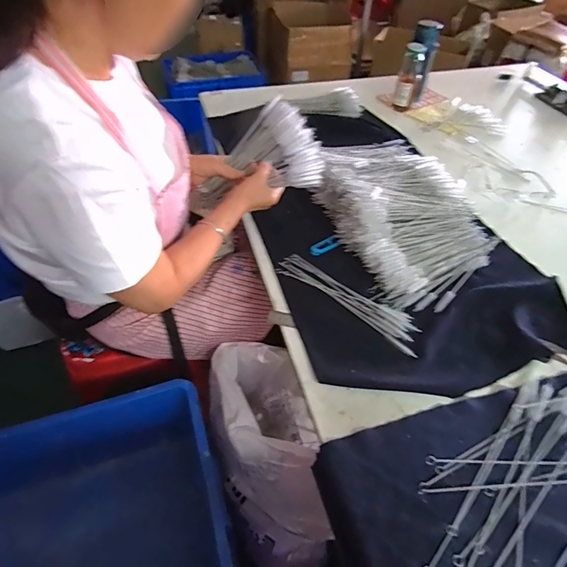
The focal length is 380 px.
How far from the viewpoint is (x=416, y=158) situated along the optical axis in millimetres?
830

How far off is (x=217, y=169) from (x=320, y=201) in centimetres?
22.0

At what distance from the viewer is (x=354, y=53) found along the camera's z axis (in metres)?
2.151

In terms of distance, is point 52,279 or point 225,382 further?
point 225,382

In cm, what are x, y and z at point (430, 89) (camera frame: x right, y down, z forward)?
(45.8, -60.5, 119.0)

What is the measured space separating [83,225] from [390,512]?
472mm

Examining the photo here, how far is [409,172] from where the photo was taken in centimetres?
77.2

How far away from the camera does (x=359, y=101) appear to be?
105.6 cm

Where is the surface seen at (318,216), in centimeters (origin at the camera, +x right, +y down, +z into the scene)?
(7.2, -13.8, 79.1)

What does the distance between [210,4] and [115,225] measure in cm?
226.8

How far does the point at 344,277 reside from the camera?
700 mm

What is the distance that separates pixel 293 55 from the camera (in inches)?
82.92

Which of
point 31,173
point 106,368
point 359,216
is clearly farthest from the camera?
point 106,368

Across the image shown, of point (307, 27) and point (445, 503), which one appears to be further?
point (307, 27)

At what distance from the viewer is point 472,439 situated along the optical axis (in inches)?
19.66

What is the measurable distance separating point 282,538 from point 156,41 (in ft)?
2.737

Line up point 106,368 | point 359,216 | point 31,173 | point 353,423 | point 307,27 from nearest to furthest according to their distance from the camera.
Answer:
point 31,173
point 353,423
point 359,216
point 106,368
point 307,27

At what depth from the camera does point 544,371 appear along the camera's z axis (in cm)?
56.3

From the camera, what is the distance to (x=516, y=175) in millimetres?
883

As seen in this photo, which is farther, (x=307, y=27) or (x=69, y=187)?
(x=307, y=27)

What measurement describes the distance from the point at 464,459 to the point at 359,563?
0.179m

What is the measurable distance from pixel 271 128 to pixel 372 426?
0.560m

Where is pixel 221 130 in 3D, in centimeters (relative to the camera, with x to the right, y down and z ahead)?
(-17.3, -42.3, 105.8)
